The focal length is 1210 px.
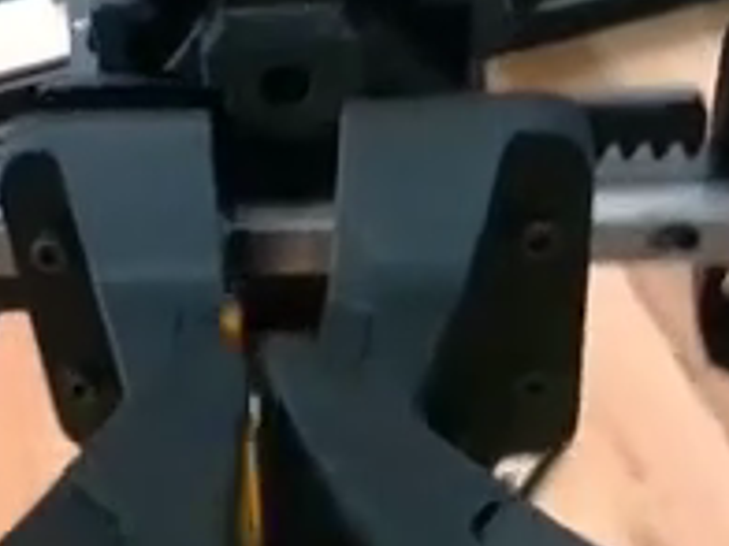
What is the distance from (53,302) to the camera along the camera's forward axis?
0.162 meters

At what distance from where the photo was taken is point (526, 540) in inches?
2.85

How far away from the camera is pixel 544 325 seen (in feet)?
0.535

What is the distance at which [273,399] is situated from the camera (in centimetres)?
9.2

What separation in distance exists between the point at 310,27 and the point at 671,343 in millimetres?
299

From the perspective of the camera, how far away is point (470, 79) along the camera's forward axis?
0.183m

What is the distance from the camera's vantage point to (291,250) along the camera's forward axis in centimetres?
17.5

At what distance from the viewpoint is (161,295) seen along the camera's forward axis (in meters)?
0.143

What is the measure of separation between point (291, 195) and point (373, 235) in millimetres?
35

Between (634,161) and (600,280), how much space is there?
298 millimetres

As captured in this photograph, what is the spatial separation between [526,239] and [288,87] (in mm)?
42

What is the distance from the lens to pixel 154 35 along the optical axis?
0.176 meters

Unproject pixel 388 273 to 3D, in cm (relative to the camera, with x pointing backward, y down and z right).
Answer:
(-14.4, 0.0, 0.2)

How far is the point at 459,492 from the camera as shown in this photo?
78mm

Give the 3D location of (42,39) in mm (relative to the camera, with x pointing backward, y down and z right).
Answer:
(-646, -131, -179)

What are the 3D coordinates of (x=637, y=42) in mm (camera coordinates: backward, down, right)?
(-573, -106, 121)
